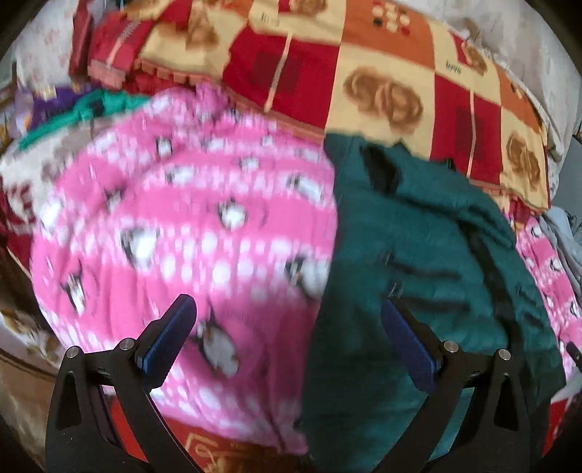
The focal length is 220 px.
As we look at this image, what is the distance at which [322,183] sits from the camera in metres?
0.322

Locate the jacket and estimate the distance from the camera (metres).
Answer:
(418, 273), 0.192 metres

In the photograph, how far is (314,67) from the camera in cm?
42.8

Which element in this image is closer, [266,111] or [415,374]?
[415,374]

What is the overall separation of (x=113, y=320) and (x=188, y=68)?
0.445 m

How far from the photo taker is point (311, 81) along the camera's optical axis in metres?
0.434

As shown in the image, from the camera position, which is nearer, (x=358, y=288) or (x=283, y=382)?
(x=283, y=382)

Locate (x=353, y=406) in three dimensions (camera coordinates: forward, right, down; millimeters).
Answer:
(110, 42, 108)

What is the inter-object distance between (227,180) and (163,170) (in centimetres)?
11.8

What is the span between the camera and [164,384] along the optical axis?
0.140 meters

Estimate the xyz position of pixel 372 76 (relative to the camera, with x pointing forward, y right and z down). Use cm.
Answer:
(41.5, 20.6, -39.8)

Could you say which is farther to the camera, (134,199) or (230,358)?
(134,199)

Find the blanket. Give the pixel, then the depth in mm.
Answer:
[182,218], 230 mm

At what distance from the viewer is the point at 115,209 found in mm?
228

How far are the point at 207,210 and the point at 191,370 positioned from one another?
0.169 metres

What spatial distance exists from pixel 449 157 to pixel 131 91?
741 mm

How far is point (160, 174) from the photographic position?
299 millimetres

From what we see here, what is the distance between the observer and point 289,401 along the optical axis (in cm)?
14.2

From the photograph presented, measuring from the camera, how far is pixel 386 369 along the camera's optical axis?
12.4 cm
